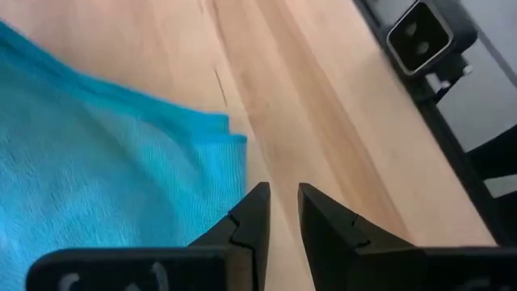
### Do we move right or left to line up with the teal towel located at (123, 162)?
left

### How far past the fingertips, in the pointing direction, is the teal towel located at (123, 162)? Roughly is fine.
4 centimeters

